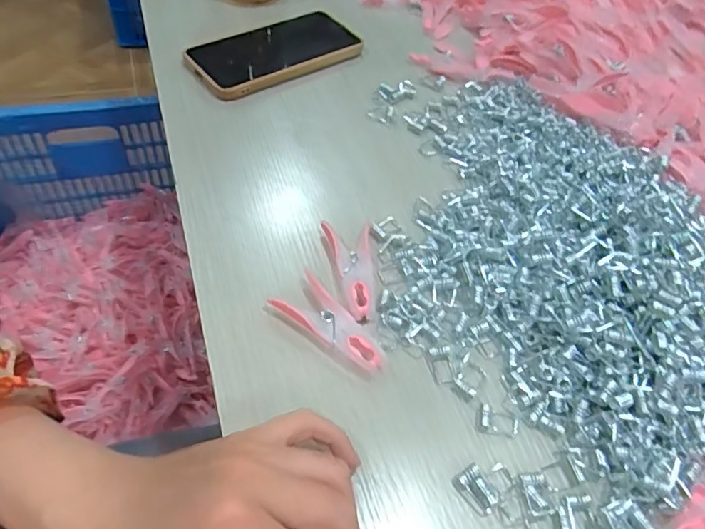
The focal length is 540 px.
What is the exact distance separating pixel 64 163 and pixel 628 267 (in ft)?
3.274

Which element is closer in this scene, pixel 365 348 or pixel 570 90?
pixel 365 348

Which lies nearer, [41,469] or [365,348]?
[41,469]

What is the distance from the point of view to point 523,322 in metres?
0.338

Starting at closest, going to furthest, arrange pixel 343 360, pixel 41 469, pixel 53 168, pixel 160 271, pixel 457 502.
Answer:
pixel 41 469, pixel 457 502, pixel 343 360, pixel 160 271, pixel 53 168

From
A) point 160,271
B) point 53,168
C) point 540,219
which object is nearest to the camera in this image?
point 540,219

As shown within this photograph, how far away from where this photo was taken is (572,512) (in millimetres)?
281

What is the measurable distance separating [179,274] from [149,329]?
14.5 centimetres

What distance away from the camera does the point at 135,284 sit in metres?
0.857

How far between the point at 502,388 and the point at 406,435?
6.7cm

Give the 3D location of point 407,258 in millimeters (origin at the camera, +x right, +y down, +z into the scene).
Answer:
(38, -4, 371)

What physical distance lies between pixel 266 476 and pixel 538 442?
0.525 ft

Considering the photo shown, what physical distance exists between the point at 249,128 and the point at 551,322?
0.279 metres

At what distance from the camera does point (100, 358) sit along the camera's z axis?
2.521 feet

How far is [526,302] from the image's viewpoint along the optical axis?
341 mm

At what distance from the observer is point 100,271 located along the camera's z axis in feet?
2.763

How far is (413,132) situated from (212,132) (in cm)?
16.7

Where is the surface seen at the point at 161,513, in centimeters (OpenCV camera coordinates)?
(-7.6, 9.9, 21.5)

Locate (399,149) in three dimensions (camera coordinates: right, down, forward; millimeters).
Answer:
(39, -95, 449)

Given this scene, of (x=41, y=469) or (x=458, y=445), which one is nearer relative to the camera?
(x=41, y=469)

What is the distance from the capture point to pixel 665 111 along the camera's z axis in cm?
46.2

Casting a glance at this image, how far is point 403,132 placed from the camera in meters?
0.461

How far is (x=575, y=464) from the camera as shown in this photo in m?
0.296
